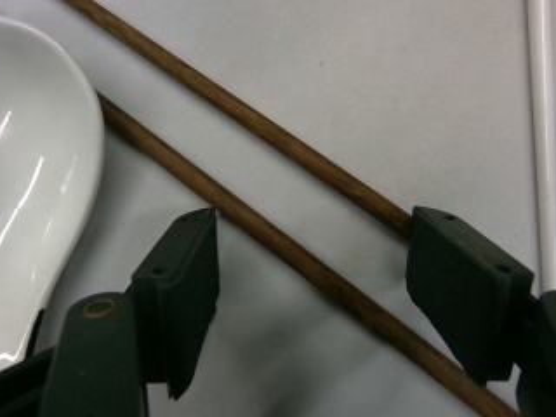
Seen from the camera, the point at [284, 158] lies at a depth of 108 millimetres.
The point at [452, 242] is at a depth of 73 millimetres.
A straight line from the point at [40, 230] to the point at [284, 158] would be 68 millimetres long.
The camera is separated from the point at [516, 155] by 112 millimetres.
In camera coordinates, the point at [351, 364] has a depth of 106 millimetres.
